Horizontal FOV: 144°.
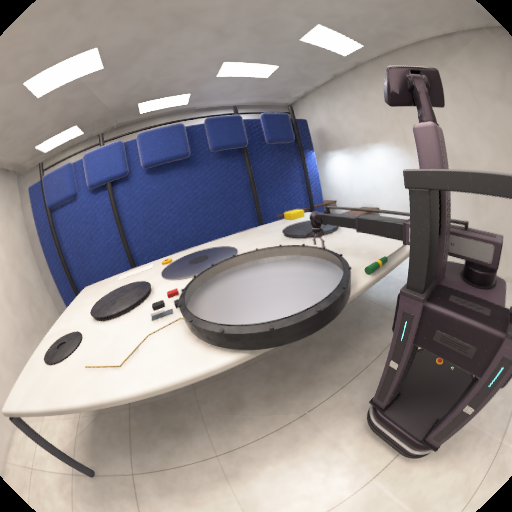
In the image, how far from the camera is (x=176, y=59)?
136.1 centimetres

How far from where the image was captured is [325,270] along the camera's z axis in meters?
1.057

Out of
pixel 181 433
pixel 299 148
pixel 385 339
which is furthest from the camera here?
pixel 299 148

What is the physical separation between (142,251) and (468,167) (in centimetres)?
418.1

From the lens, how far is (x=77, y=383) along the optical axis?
1.660 ft

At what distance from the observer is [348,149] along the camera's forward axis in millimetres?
2819

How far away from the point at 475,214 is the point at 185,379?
10.020ft

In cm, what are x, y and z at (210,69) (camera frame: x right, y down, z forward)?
(-57.8, -236.9, 176.7)

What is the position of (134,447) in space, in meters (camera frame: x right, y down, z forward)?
(-0.811, 1.278, 0.742)

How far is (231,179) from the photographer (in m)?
2.676

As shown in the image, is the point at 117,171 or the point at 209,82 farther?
the point at 209,82

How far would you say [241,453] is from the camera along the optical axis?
2.474ft

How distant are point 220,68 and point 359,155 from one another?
242.3cm

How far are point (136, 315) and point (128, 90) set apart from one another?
8.659ft

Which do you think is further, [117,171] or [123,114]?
[123,114]

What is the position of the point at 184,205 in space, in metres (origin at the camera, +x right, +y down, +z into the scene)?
(-0.934, -0.660, 2.490)

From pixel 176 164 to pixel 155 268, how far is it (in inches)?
54.43

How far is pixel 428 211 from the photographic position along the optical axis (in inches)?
13.67

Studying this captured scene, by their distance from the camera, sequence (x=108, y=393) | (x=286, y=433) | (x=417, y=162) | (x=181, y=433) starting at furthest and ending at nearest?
(x=417, y=162) > (x=181, y=433) > (x=286, y=433) > (x=108, y=393)

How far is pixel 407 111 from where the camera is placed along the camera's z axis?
163.0 cm

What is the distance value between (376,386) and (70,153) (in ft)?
15.921

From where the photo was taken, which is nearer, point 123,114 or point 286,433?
point 286,433

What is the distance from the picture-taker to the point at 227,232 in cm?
282.2
